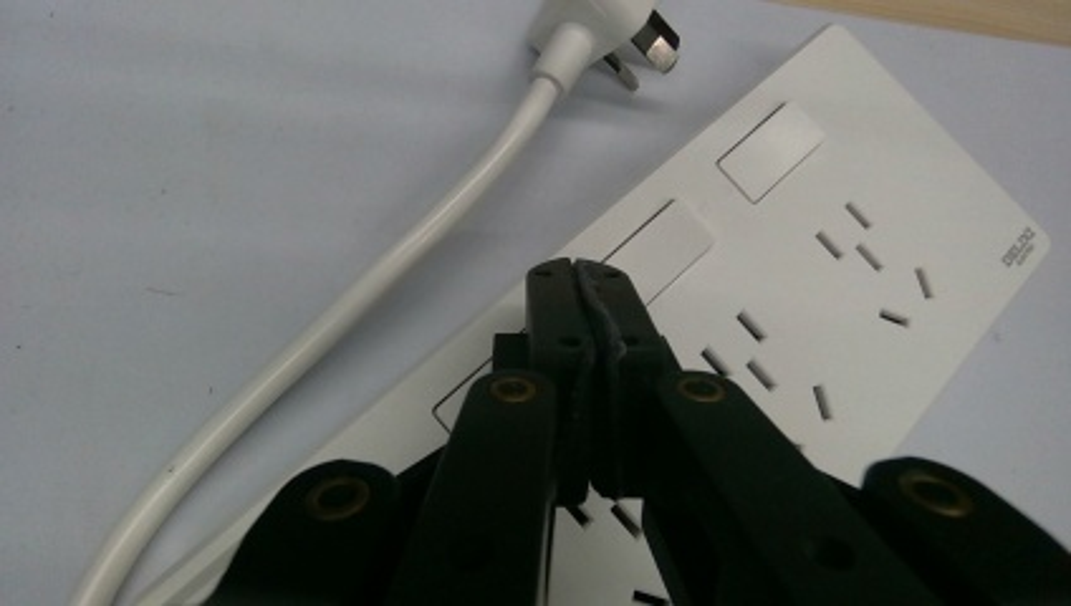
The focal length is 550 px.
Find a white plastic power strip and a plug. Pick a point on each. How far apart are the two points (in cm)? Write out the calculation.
White plastic power strip: pixel (827, 251), depth ~ 13.2 cm
Plug: pixel (582, 29), depth ~ 13.6 cm
Difference across the image ~ 8.1 cm
Depth difference = 13.6 - 13.2 = 0.4 cm
Total distance = sqrt(difference across the image**2 + depth difference**2) = sqrt(8.1**2 + 0.4**2) = 8.1 cm
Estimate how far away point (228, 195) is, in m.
0.136
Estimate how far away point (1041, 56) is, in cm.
19.6
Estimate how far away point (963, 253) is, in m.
0.139
